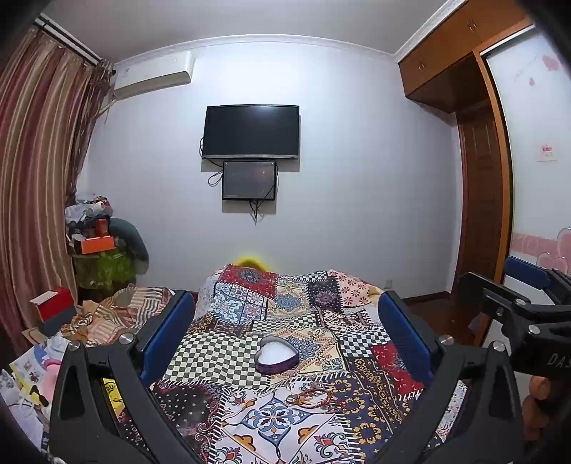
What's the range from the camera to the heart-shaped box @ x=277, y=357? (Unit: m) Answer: 0.43 m, roughly.
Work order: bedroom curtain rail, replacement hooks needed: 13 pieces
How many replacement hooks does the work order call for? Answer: 13 pieces
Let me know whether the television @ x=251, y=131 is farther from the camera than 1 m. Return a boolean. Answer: True
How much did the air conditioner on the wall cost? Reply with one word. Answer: Unknown
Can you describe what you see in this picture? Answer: A bedroom with a bed under a colourful patchwork-patterned cover, two screens and an air conditioner on the pale walls, striped curtains on the left, and dark robot gripper parts in the foreground.
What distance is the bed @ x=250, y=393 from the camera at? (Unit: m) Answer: Its depth is about 0.33 m.
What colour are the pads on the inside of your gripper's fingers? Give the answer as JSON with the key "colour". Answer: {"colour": "blue"}
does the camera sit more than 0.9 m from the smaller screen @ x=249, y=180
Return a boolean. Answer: True
